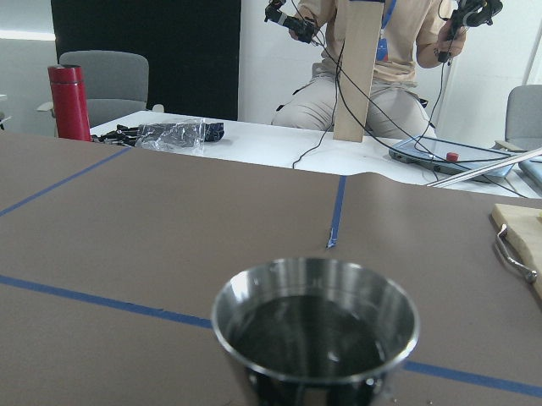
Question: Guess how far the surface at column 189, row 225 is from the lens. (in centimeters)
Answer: Somewhere near 48.7cm.

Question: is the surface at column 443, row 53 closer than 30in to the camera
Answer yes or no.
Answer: No.

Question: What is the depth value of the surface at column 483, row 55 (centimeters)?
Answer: Roughly 222.7cm.

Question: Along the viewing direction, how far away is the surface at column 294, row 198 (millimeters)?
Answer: The surface at column 294, row 198 sits about 577mm away.

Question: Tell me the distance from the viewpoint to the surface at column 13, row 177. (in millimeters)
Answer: About 592mm.

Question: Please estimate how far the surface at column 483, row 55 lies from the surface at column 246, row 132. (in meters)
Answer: Roughly 1.712m in a straight line.

